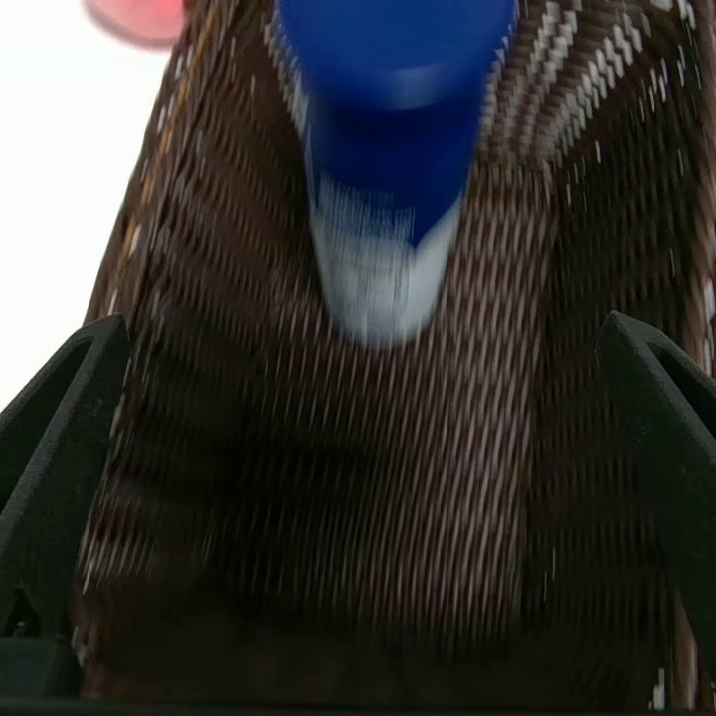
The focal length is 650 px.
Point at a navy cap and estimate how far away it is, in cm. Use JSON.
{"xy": [391, 56], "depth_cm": 14.6}
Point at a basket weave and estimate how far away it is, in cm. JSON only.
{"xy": [368, 540], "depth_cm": 28.2}
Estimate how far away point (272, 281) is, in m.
0.315
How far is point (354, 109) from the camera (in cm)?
15.5
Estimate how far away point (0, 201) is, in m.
0.358
